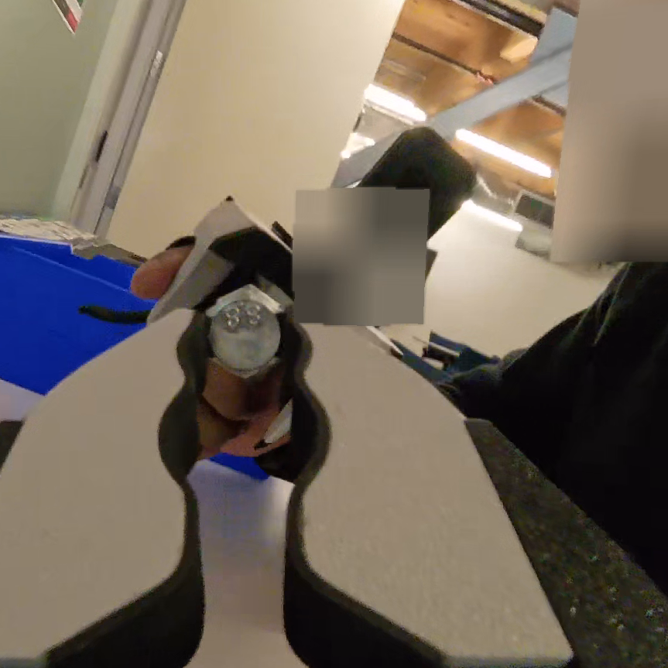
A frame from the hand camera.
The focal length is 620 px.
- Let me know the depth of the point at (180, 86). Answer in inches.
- about 112.2 inches
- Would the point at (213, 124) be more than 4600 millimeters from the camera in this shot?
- no
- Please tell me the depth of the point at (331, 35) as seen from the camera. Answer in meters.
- about 2.931 meters
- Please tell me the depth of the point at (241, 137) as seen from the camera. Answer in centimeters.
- about 291.8 centimeters
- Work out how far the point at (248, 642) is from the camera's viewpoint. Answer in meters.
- about 0.270 meters
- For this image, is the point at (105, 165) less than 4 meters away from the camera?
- yes
